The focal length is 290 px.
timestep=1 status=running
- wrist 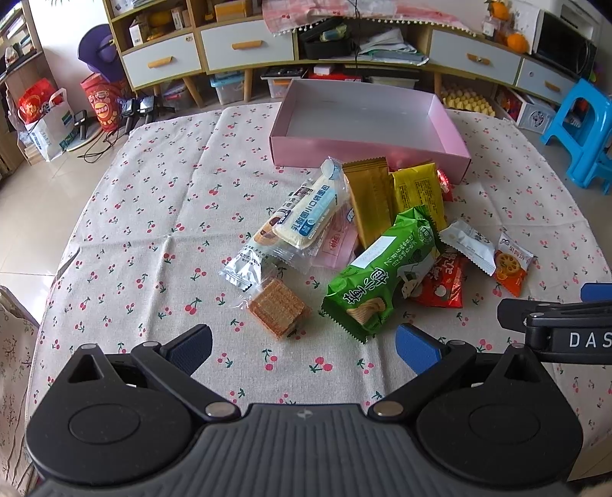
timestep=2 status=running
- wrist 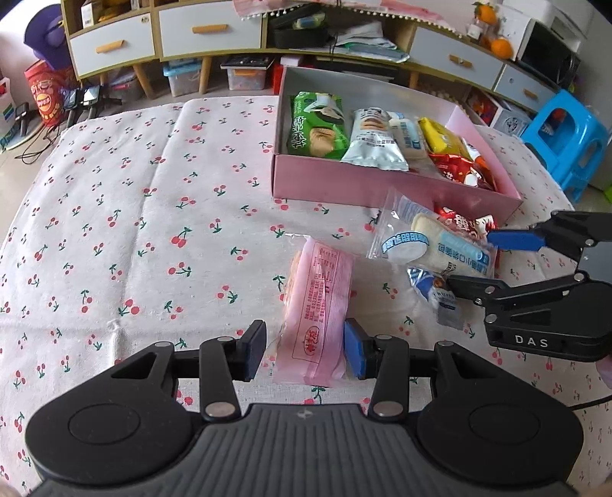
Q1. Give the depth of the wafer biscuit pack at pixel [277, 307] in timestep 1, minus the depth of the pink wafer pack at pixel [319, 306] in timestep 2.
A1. 6.9 centimeters

